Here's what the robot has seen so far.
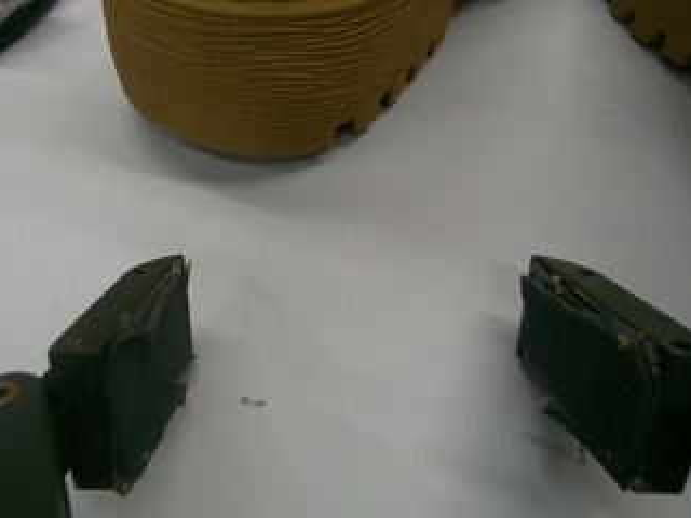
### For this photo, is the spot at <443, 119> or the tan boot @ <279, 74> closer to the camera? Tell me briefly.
Going with the tan boot @ <279, 74>.

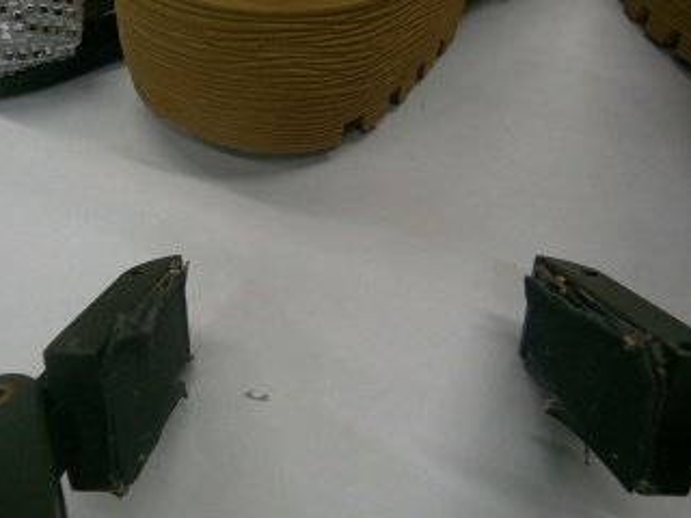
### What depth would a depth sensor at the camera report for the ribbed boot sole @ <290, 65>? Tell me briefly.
Around 114 millimeters.

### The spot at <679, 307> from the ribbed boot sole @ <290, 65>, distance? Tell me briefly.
Approximately 110 millimeters.

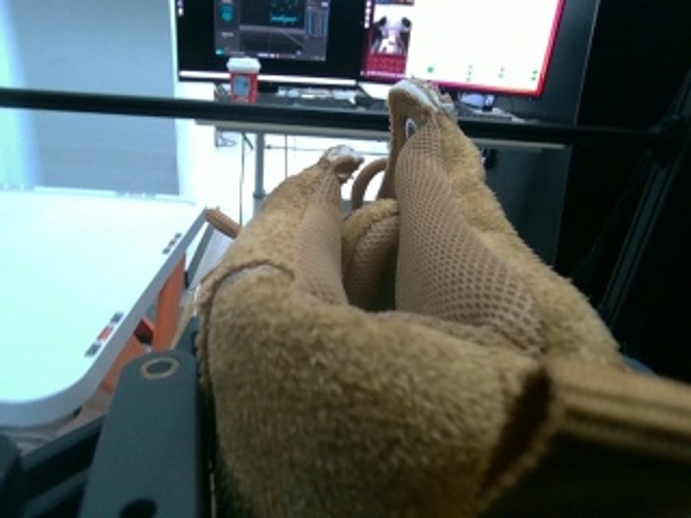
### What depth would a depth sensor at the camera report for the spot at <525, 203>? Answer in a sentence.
It's about 1656 millimeters away.

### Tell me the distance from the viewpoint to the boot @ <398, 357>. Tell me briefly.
Somewhere near 59 millimeters.

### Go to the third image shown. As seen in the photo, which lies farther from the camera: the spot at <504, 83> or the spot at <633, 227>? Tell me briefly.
The spot at <504, 83>.

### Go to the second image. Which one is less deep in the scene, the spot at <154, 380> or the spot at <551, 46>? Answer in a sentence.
The spot at <154, 380> is nearer.

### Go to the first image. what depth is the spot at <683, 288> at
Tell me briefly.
Approximately 122 millimeters.

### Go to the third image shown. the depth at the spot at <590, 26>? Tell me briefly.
Maybe 1243 millimeters.

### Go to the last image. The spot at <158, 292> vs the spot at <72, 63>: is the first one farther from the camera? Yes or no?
no

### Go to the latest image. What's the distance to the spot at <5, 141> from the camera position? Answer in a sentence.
It's about 1483 millimeters away.

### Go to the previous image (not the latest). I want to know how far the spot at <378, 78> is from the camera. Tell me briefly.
Roughly 133 millimeters.

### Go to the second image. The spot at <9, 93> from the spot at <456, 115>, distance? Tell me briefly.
Best guess: 151 millimeters.

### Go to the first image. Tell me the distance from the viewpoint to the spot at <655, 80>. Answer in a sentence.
I'd estimate 172 millimeters.

